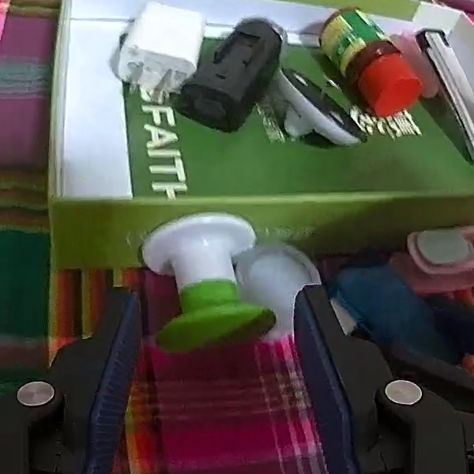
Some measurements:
- In a top-bottom mirrored copy of this photo, which side shows the white charger, right or left?
A) left
B) right
- A
- If you stood in front of the camera looking at it, would the white charger be on your left?
A) yes
B) no
- B
